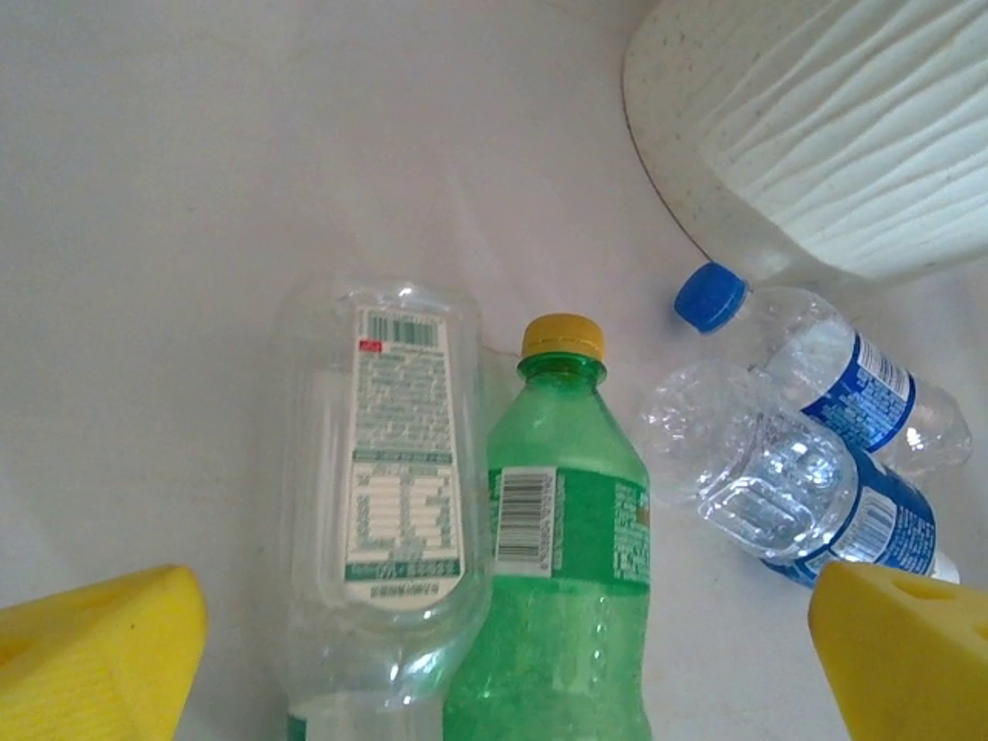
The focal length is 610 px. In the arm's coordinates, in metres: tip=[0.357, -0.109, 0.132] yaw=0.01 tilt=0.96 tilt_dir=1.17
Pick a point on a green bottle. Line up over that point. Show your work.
Green bottle: pixel (550, 672)
Spot straight below the gripper: (381, 607)
Error right in the picture ≈ 0.051 m
Error up in the picture ≈ -0.017 m
Picture right, in the arm's axes = (cos(yaw), sin(yaw)) = (cos(0.01), sin(0.01)) = (1.000, 0.010)
Picture up, in the arm's axes = (-sin(yaw), cos(yaw)) = (-0.010, 1.000)
Move = error right × picture right + error up × picture up = 0.051 × (1.000, 0.010) + (-0.017) × (-0.010, 1.000) = (0.051, -0.016) m
New position = tip + move = (0.357, -0.109) + (0.051, -0.016) = (0.408, -0.125) m
Length of the move = √(0.051² + (-0.016)²) = 0.053 m
Lined up before moving (within 0.02 m)? 0.053 ≥ 0.02, so no
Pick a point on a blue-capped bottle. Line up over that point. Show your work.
Blue-capped bottle: pixel (783, 332)
Spot straight below the gripper: (381, 607)
Error right in the picture ≈ 0.189 m
Error up in the picture ≈ 0.119 m
Picture right, in the arm's axes = (cos(yaw), sin(yaw)) = (cos(0.01), sin(0.01)) = (1.000, 0.010)
Picture up, in the arm's axes = (-sin(yaw), cos(yaw)) = (-0.010, 1.000)
Move = error right × picture right + error up × picture up = 0.189 × (1.000, 0.010) + 0.119 × (-0.010, 1.000) = (0.188, 0.121) m
New position = tip + move = (0.357, -0.109) + (0.188, 0.121) = (0.545, 0.012) m
Length of the move = √(0.188² + 0.121²) = 0.224 m
Lined up before moving (within 0.02 m)? 0.224 ≥ 0.02, so no
